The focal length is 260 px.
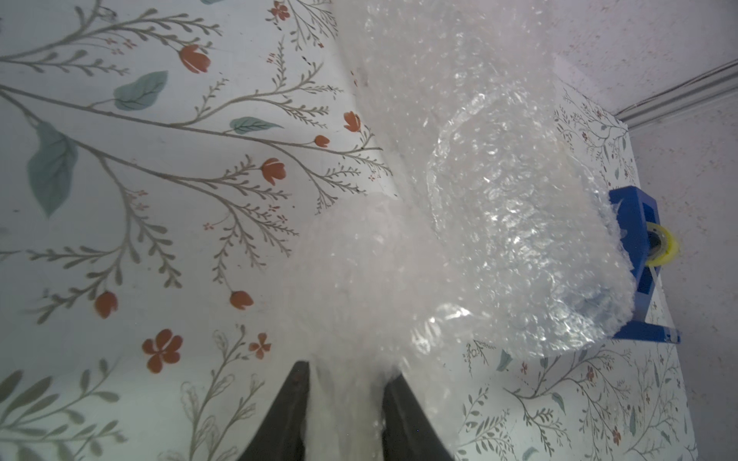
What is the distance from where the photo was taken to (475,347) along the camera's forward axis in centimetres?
20.0

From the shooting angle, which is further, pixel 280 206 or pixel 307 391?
pixel 280 206

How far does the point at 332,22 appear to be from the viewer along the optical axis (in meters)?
0.188

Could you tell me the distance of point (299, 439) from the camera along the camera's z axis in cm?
7.5

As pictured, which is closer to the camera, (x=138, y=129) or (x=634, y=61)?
(x=138, y=129)

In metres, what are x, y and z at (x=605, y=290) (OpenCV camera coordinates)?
(0.140, 0.032, 0.141)

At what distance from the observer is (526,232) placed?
14.4cm

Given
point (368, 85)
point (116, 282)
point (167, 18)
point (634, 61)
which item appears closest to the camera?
point (116, 282)

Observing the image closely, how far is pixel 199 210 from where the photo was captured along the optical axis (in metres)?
0.134

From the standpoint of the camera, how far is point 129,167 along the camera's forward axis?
0.124 m

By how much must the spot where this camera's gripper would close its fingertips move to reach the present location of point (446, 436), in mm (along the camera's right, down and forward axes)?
(64, 83, 80)

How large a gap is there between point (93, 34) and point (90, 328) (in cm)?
13.2

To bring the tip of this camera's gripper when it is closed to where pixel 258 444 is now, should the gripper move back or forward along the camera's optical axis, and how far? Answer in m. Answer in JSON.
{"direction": "back", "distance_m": 0.035}

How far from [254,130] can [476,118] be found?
5.03 inches

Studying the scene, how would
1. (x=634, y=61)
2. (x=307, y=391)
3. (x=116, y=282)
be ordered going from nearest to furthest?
(x=307, y=391) → (x=116, y=282) → (x=634, y=61)

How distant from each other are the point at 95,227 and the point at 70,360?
0.052 meters

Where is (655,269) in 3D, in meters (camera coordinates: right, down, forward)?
(0.306, 0.038, 0.258)

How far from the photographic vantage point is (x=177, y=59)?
0.141 m

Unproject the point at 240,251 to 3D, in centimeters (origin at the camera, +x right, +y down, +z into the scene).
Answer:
(-6.0, 1.2, 13.9)

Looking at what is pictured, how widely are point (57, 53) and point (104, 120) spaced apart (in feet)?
0.111

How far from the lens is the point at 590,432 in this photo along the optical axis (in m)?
0.246

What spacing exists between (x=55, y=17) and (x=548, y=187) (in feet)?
0.851

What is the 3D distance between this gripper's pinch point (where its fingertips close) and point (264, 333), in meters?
0.062

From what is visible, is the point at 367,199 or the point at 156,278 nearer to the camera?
the point at 156,278

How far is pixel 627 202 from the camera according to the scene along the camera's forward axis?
273mm

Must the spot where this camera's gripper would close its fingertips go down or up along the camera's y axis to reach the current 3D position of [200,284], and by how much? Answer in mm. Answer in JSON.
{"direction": "up", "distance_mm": 24}

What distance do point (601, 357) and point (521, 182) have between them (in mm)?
267
